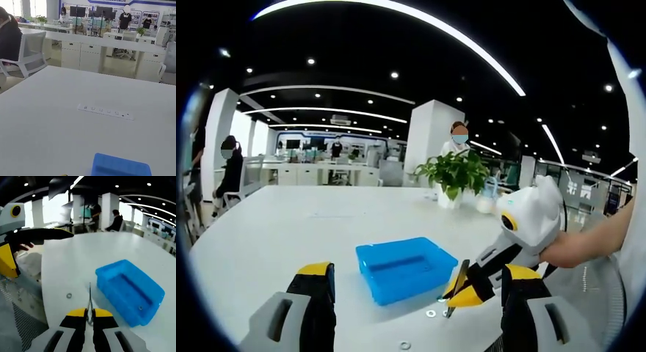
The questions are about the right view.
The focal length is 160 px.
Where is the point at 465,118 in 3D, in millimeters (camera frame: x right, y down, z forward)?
(1209, -1952, 3683)

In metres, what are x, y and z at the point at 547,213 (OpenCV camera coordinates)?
(0.137, 0.024, 0.122)

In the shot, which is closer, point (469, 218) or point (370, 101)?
point (469, 218)

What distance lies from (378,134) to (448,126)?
2618 mm

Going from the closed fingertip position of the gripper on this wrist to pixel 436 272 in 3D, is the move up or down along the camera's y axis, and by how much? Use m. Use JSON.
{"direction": "down", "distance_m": 0.084}

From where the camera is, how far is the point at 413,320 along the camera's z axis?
0.580 ft

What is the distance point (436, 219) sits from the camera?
652 mm

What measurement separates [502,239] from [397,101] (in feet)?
14.12

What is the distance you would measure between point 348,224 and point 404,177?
2481 millimetres

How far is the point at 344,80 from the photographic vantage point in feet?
7.91

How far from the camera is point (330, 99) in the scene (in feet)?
10.50

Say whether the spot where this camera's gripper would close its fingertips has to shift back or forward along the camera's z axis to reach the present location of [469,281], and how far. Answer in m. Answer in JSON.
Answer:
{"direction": "forward", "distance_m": 0.061}

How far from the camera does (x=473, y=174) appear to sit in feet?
2.40

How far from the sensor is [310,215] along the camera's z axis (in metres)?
0.47

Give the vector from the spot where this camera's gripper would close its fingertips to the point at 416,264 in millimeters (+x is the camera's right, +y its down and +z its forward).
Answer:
(-11, 108, 210)

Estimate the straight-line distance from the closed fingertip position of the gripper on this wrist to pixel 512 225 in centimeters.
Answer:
10.9

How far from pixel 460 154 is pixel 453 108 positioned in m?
2.95

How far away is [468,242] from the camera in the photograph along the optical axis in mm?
473

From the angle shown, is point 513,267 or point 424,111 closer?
point 513,267

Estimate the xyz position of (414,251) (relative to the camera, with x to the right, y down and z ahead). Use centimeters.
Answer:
(-1.3, 14.3, 34.7)

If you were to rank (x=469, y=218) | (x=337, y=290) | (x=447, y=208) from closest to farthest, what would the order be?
(x=337, y=290) < (x=469, y=218) < (x=447, y=208)

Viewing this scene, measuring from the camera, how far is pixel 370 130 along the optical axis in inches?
183.16

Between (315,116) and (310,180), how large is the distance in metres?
3.37

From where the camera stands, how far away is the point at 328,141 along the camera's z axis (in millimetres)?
4205

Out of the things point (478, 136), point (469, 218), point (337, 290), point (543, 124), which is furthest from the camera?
point (478, 136)

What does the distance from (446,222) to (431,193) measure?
2.013 ft

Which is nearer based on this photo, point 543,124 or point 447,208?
point 447,208
